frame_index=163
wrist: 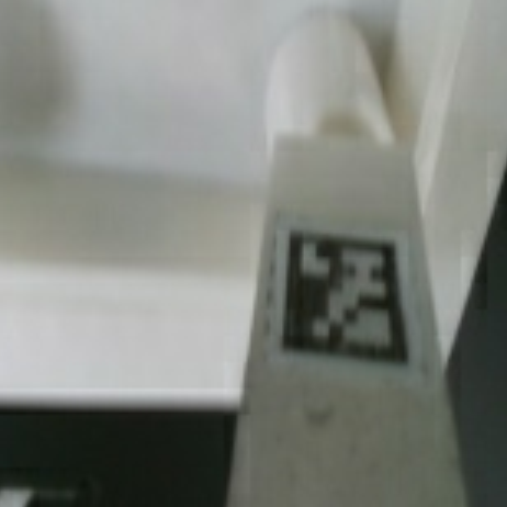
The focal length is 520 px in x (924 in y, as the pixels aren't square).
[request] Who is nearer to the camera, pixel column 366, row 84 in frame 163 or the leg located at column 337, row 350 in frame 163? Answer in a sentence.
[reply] Weighing pixel column 366, row 84 in frame 163 against the leg located at column 337, row 350 in frame 163 for camera distance, the nearer is the leg located at column 337, row 350 in frame 163.
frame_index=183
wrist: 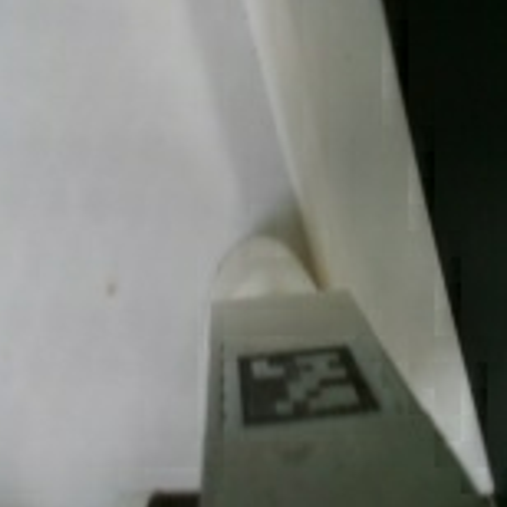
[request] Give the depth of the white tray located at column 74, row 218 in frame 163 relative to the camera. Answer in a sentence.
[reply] The camera sees the white tray located at column 74, row 218 in frame 163 at a depth of 0.149 m.
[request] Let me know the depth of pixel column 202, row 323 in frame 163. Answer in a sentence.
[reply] The depth of pixel column 202, row 323 in frame 163 is 0.151 m.
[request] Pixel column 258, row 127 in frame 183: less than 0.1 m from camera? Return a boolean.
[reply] false
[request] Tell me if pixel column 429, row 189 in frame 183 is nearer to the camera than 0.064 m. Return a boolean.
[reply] false
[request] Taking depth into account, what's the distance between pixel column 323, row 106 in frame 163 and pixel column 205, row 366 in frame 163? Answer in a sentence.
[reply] The real-world distance between pixel column 323, row 106 in frame 163 and pixel column 205, row 366 in frame 163 is approximately 0.058 m.
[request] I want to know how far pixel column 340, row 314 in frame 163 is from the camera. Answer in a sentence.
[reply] The distance from the camera to pixel column 340, row 314 in frame 163 is 0.088 m.
